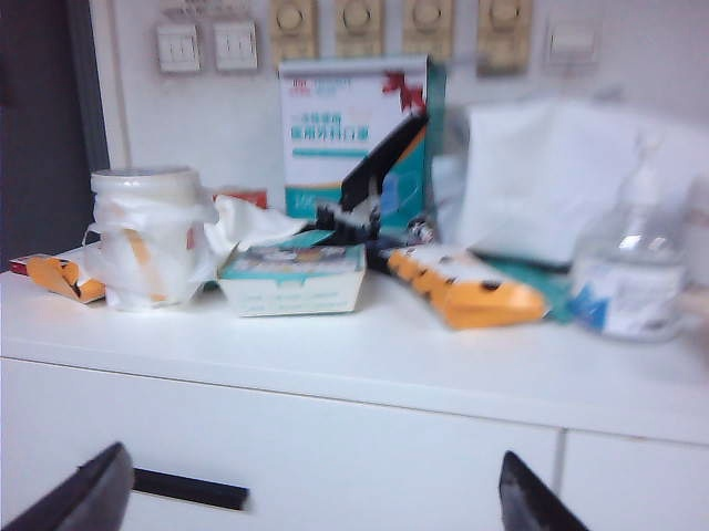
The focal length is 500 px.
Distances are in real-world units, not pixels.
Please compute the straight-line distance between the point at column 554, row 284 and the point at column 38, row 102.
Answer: Roughly 104.5 cm
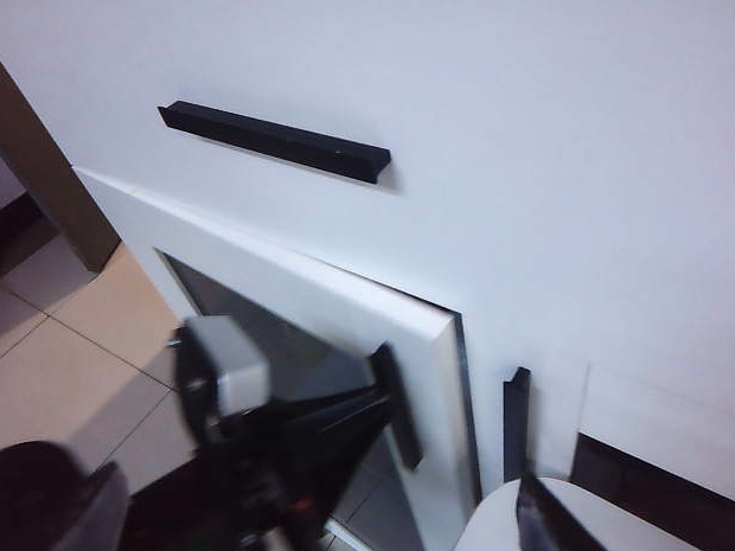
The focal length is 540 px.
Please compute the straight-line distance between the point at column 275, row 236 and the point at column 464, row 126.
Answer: Roughly 17.5 cm
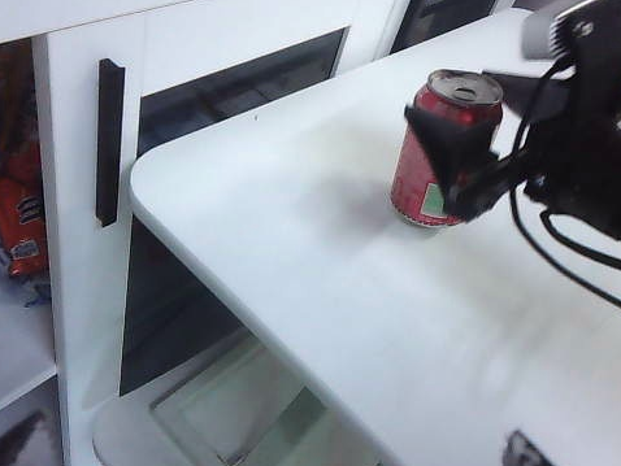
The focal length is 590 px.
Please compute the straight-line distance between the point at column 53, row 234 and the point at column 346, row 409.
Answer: Roughly 27.0 cm
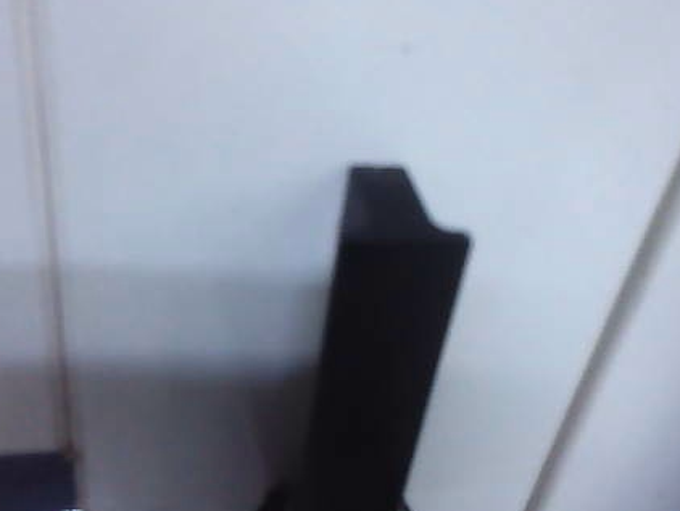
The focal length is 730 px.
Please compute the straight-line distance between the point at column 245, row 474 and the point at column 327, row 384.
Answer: Roughly 3.2 cm
